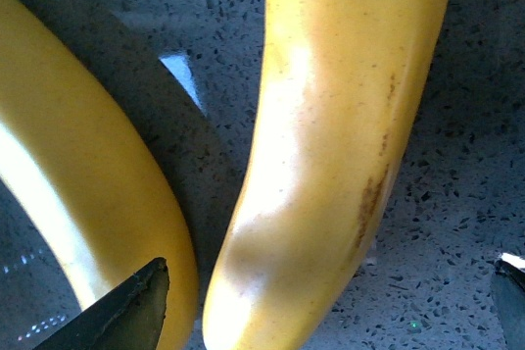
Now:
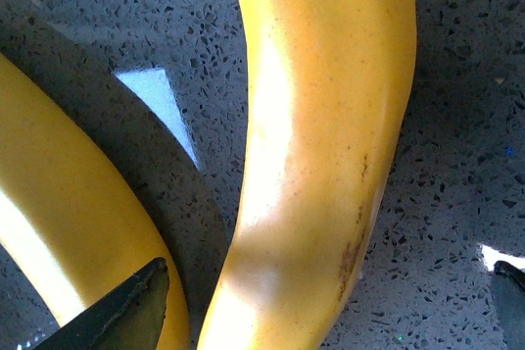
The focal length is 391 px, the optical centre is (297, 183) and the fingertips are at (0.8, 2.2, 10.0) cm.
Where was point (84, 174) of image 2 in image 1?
[95, 123]
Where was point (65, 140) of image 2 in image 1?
[77, 87]
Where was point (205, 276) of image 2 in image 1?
[215, 235]
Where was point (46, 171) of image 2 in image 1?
[56, 114]
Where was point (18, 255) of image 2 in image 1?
[30, 212]
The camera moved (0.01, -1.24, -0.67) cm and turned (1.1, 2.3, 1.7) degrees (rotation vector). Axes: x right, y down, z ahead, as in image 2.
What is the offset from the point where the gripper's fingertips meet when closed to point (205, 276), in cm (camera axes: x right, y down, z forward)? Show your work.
Match in image 1: (215, 235)
Lens distortion: small
Without the rotation = (215, 235) rotated by (-1.1, -2.3, -1.7) degrees = (200, 246)
Disparity in y = 246 - 276 = -30 px
Pixels from centre = 246 - 183 = 63 px
Depth = (focal length × move down - pixels from centre × move ahead) / disparity = (391 × (-1.24) - 63 × (-0.67)) / (-30) = (-484.84 - (-42.21)) / (-30) = -442.63 / (-30) = 14.8 cm
Right of the camera = (x - centre x) × depth / focal length = (205 - 297) × 14.8 / 391 = -3.5 cm
Down from the camera = (y - centre y) × depth / focal length = (276 - 183) × 14.8 / 391 = 3.5 cm
Offset = (right, down, depth) - fingertips = (-3.5, 3.5, 14.8) - (0.8, 2.2, 10.0) = (-4.3, 1.3, 4.8) cm
Between the fingers? no
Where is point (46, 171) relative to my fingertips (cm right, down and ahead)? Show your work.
Match in image 1: (56, 114)
Lens distortion: small
Without the rotation = (56, 114) rotated by (-1.1, -2.3, -1.7) degrees = (33, 128)
Disparity in y = 128 - 171 = -43 px
Pixels from centre = 128 - 183 = -55 px
Depth = (focal length × move down - pixels from centre × move ahead) / disparity = (391 × (-1.24) - (-55) × (-0.67)) / (-43) = (-484.84 - 36.85) / (-43) = -521.69 / (-43) = 12.1 cm
Right of the camera = (x - centre x) × depth / focal length = (46 - 297) × 12.1 / 391 = -7.8 cm
Down from the camera = (y - centre y) × depth / focal length = (171 - 183) × 12.1 / 391 = -0.4 cm
Offset = (right, down, depth) - fingertips = (-7.8, -0.4, 12.1) - (0.8, 2.2, 10.0) = (-8.6, -2.6, 2.1) cm
Between the fingers? no
